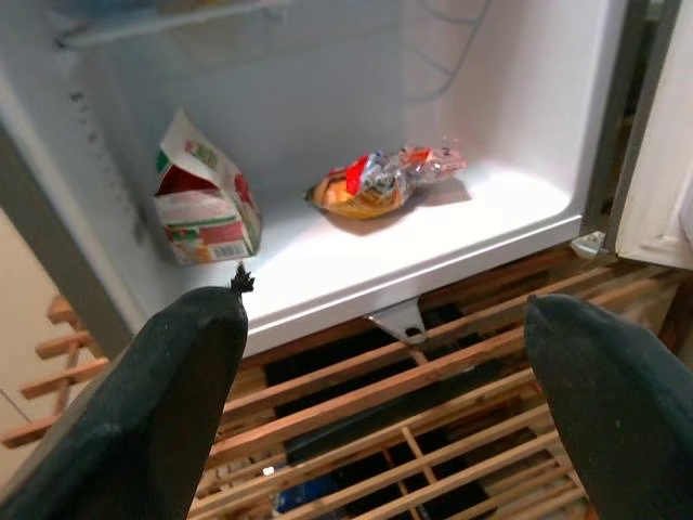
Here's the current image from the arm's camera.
<question>Where in the image do you see a crumpled little carton, and how far from the camera (in cm)?</question>
<answer>(199, 200), 34.3 cm</answer>
